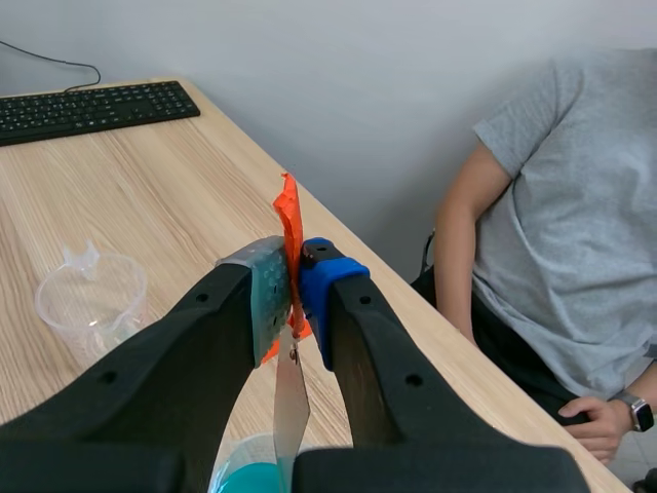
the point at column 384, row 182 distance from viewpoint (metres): 1.04
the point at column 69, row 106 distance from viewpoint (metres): 0.68
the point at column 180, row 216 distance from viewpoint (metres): 0.58
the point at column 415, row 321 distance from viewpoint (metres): 0.54
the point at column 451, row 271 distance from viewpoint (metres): 0.75
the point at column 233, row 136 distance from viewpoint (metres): 0.75
